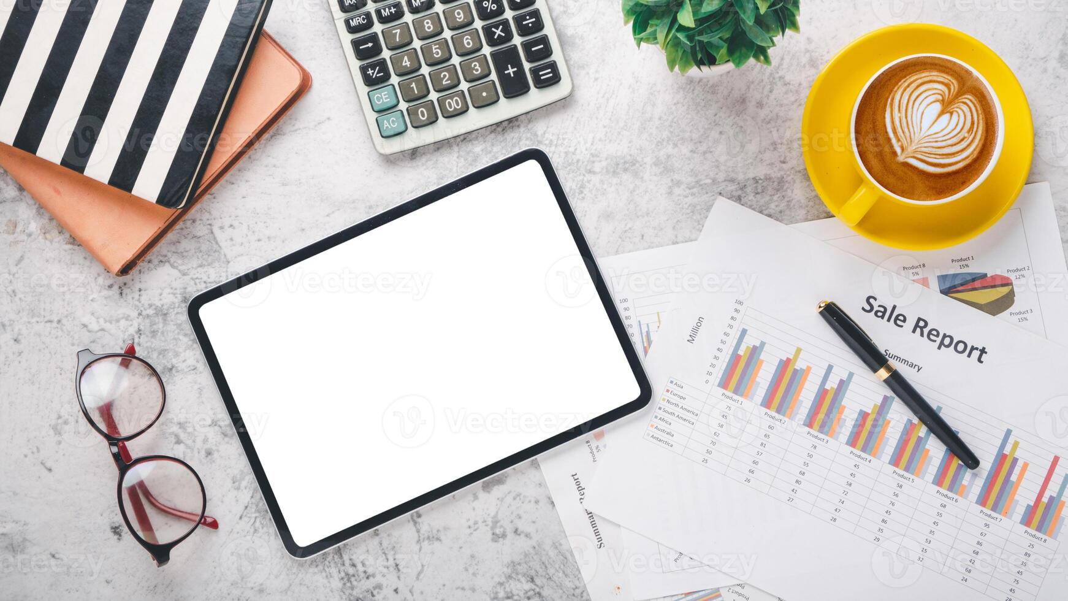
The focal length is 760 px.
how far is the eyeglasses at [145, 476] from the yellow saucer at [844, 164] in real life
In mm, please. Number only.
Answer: 484
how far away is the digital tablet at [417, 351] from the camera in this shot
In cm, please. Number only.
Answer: 48.0
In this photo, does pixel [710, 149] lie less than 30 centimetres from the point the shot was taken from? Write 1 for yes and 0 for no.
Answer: 0
